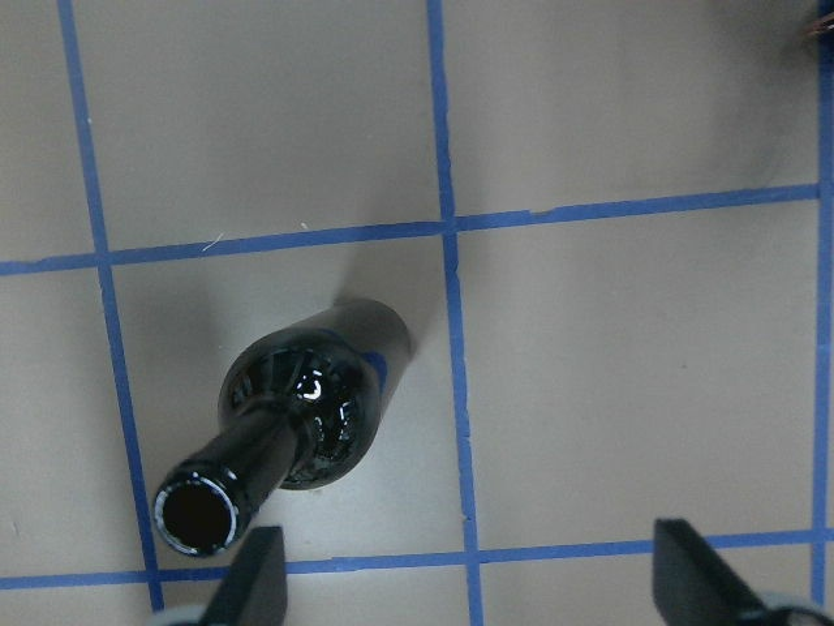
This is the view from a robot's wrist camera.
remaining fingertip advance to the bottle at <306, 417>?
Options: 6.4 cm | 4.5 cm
6.4 cm
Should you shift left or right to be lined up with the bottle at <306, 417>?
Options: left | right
left
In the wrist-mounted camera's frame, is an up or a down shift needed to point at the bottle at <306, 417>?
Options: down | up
up
